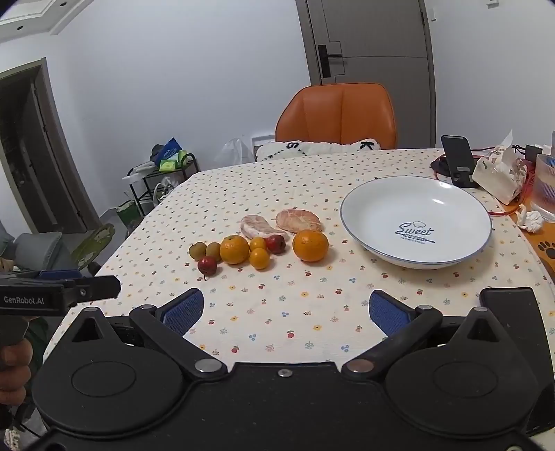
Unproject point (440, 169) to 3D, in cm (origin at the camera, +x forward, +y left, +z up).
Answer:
(45.7, -32.0, 12.3)

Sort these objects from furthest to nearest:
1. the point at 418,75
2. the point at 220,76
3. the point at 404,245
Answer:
the point at 220,76 → the point at 418,75 → the point at 404,245

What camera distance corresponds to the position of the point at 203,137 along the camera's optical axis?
1.882 m

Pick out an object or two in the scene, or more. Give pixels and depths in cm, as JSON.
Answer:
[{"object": "orange chair", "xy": [338, 114], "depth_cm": 88.5}, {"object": "phone stand", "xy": [458, 161], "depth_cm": 40.6}, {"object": "empty white plate", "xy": [364, 205], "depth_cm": 36.0}]

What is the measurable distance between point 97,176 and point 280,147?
7.822 ft

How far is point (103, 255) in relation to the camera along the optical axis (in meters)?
1.862

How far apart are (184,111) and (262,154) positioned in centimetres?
124.9

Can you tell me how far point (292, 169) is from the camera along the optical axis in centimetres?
58.5

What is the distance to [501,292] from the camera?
19.3 centimetres

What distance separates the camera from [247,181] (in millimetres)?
572

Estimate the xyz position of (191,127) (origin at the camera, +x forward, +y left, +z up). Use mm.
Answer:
(1837, 744, 801)

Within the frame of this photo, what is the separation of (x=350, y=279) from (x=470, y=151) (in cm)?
38.7

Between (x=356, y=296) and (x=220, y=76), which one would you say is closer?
(x=356, y=296)

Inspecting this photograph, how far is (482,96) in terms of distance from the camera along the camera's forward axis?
86.0 cm

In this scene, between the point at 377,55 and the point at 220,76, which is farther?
the point at 220,76

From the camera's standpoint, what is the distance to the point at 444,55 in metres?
1.098

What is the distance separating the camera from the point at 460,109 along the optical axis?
112.4cm

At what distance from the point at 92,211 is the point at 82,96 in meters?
1.232
